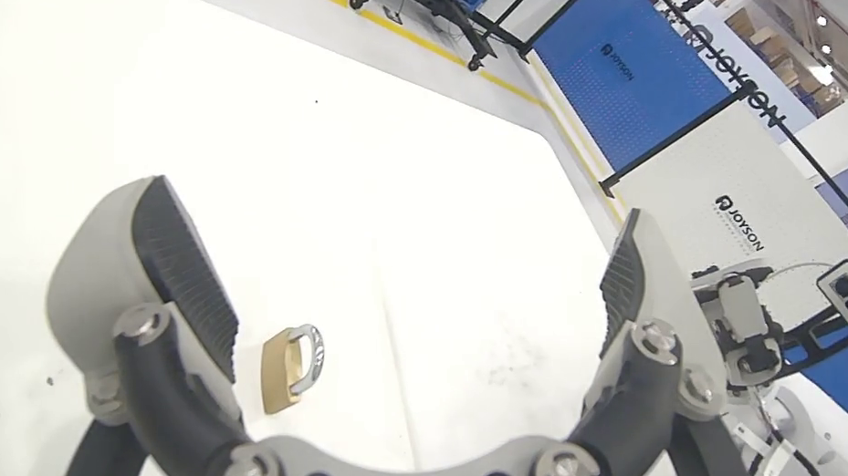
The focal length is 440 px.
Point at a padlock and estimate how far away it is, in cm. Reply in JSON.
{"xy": [289, 368], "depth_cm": 25.9}
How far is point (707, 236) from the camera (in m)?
2.868
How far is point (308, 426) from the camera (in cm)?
27.8
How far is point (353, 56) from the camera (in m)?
2.019
